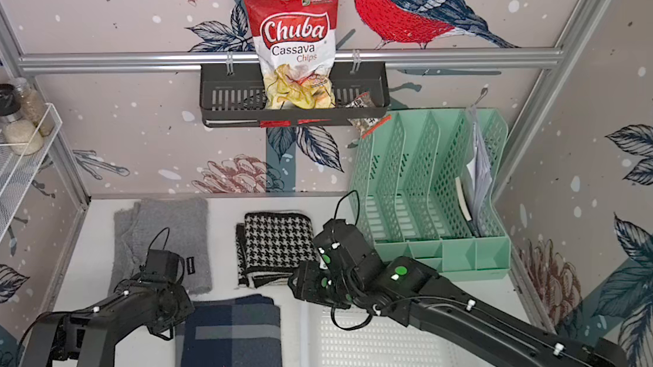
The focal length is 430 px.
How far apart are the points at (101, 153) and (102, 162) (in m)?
0.03
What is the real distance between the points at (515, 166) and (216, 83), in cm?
83.0
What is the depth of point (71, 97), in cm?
106.3
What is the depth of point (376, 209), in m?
1.20
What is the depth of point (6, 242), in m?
0.95
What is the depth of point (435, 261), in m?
1.01
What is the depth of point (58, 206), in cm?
116.4
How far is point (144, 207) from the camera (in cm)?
114.2
